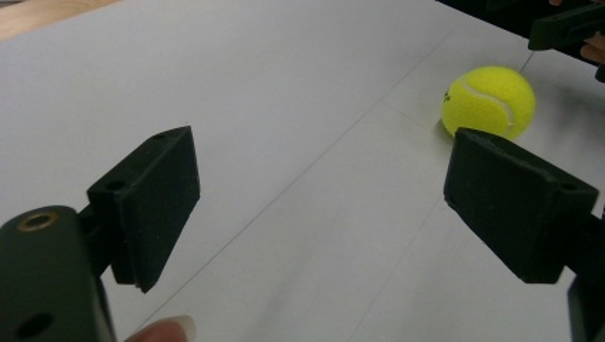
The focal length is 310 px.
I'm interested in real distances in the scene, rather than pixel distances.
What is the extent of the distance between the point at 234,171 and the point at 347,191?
8.4 cm

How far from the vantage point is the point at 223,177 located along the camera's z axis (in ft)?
0.732

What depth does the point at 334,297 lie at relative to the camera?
184 mm

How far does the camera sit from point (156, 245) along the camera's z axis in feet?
0.249

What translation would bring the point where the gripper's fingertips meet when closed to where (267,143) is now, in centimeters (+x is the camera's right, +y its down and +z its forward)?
(-3.2, -1.8, 13.9)

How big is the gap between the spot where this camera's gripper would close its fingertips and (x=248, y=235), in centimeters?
11.0

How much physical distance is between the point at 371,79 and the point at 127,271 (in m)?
0.292

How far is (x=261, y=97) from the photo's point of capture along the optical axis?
277 mm

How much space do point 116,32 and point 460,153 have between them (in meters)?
0.341

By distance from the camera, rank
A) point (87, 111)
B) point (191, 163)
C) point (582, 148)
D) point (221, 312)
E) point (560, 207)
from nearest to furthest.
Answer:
point (560, 207), point (191, 163), point (221, 312), point (87, 111), point (582, 148)

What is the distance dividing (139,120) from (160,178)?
19.5cm

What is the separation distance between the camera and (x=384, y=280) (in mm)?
194

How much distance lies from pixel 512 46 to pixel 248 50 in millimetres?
336

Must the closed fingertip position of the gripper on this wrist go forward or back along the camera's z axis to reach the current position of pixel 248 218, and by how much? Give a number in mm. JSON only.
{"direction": "forward", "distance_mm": 99}

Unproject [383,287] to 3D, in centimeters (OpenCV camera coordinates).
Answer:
(5.0, 7.2, 19.2)

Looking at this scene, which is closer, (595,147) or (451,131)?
(451,131)

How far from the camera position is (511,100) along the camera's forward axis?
22.5 cm

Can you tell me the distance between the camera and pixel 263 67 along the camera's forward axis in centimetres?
30.2

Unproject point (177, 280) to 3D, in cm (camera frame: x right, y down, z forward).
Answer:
(-7.2, 6.3, 17.8)

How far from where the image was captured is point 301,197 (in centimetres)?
22.3

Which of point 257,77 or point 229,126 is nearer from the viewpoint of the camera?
point 229,126

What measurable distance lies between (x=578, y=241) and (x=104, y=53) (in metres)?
0.348

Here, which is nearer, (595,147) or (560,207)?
(560,207)

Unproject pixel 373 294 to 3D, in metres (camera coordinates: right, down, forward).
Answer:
(0.043, 0.075, 0.188)

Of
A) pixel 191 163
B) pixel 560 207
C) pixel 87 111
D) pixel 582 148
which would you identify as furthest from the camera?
pixel 582 148

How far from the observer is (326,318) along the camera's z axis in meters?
0.177

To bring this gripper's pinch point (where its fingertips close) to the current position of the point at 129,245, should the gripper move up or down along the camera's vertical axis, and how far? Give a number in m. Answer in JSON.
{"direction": "down", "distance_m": 0.021}
